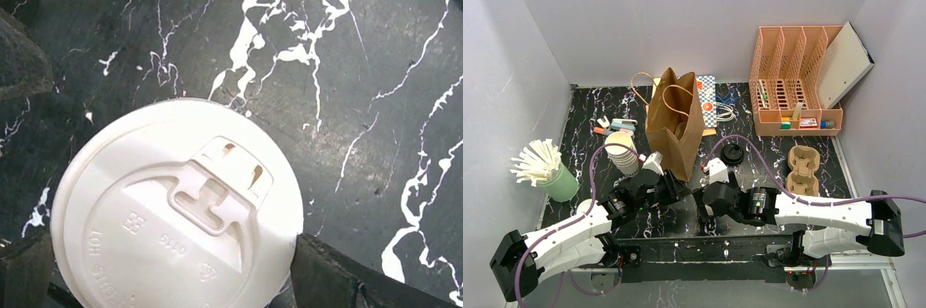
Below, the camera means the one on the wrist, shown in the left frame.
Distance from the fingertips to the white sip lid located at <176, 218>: 0.011 meters.
